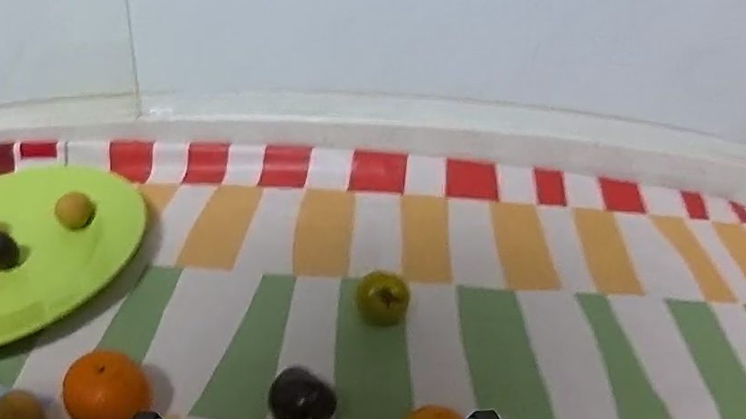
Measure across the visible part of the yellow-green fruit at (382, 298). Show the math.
Real size: about 2.9 cm
Opposite edges: (382, 271), (382, 325)
Apparent size = 325 - 271 = 54 px
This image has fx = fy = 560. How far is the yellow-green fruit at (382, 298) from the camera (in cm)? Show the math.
Distance from the camera = focal length * real size / apparent size = 560 * 2.9 / 54 = 30.1 cm
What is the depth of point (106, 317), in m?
0.30
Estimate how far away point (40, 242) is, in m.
0.36
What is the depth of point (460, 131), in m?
0.42
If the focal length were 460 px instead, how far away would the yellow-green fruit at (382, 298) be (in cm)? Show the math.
Distance from the camera = focal length * real size / apparent size = 460 * 2.9 / 54 = 24.7 cm
